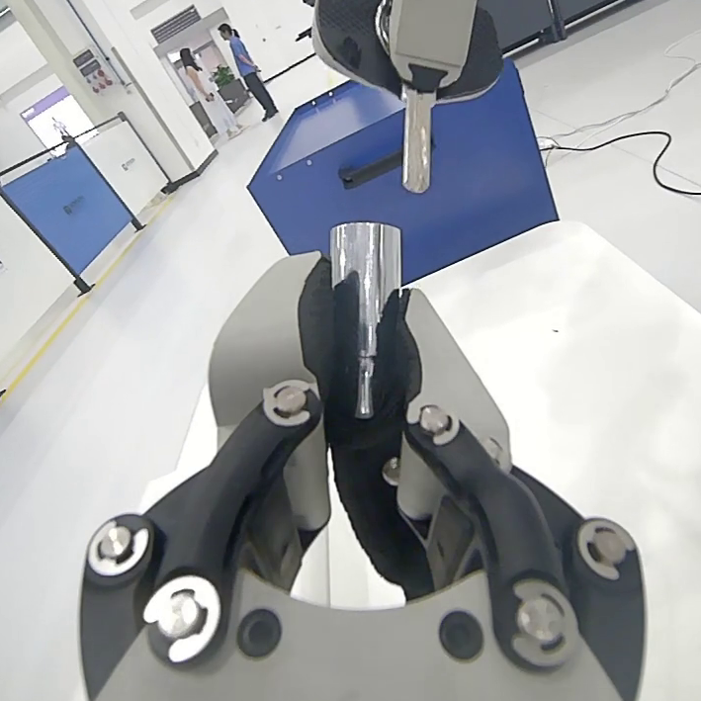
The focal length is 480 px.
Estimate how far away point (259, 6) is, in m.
6.644
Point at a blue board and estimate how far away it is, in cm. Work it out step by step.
Position in the image: (487, 193)
Endpoints: (264, 214), (534, 139)
Apparent size = √((534 - 264)² + (214 - 139)²) = 280 px
Actual size ≈ 40.5 cm
Distance from the camera = focal length × actual size / apparent size = 480 × 40.5 / 280 = 69.4 cm
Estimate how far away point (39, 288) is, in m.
3.768
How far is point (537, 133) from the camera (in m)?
2.521
